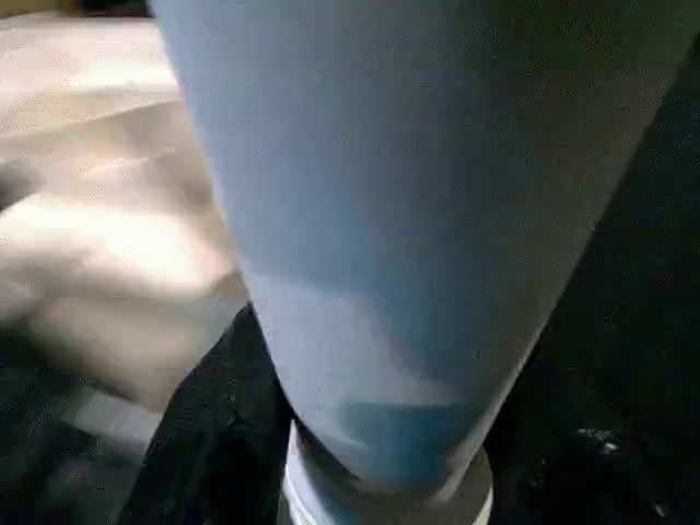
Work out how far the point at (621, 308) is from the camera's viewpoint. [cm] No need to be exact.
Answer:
19cm.
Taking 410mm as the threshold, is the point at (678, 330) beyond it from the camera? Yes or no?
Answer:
No
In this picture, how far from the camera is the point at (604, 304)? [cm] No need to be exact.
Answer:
Roughly 19cm.
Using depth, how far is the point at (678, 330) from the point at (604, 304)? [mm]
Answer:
They're about 29mm apart.
